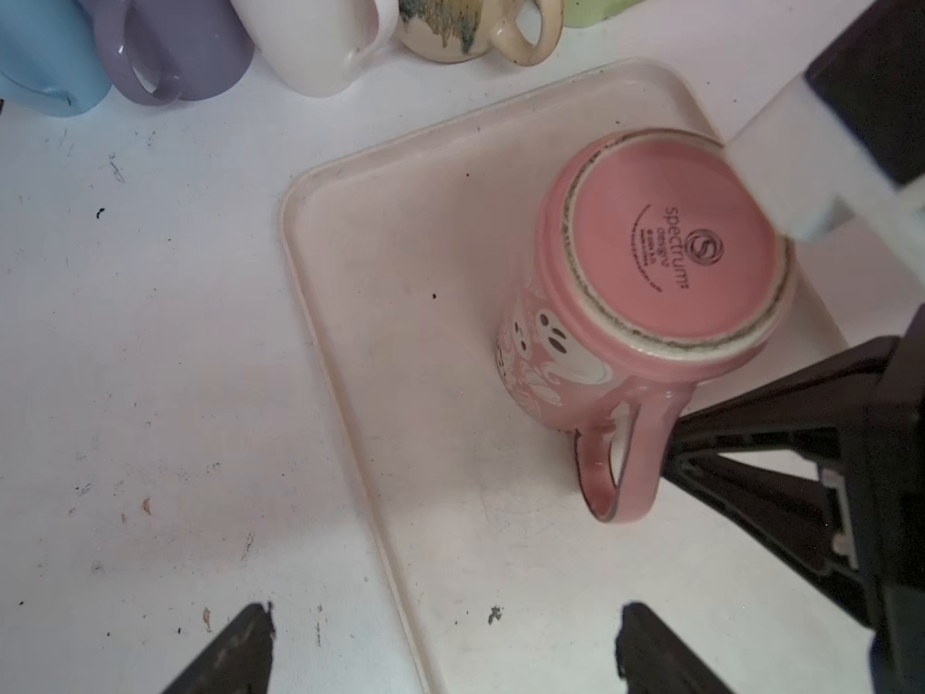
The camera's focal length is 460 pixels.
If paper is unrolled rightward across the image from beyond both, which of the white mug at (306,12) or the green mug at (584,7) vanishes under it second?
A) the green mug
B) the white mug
A) the green mug
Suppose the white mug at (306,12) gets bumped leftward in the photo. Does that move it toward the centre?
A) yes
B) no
B) no
